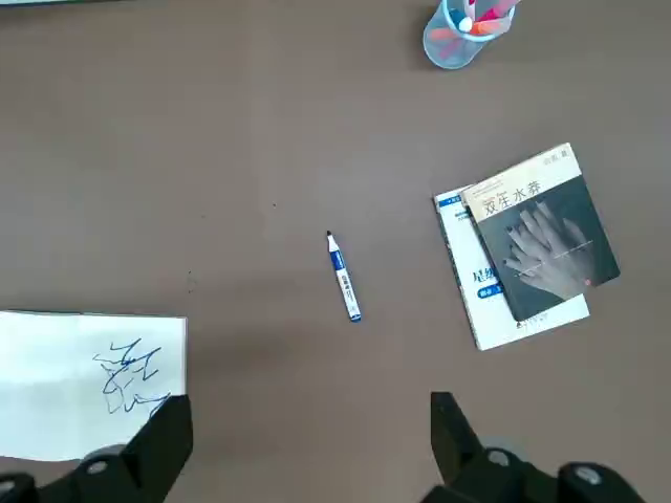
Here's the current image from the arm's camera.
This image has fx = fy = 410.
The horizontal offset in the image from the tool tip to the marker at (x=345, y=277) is 19 millimetres right.
